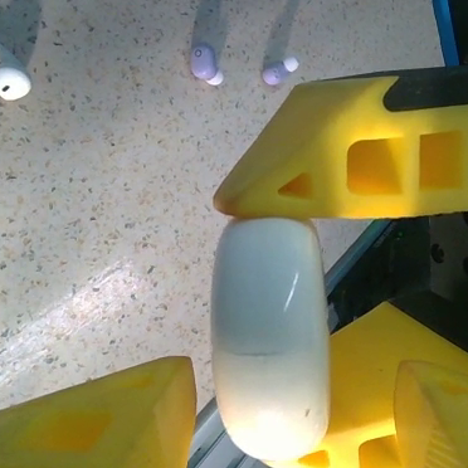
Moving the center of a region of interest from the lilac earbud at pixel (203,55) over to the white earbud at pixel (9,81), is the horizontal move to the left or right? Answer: left
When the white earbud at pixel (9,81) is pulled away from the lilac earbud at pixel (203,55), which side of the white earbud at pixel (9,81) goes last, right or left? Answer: right
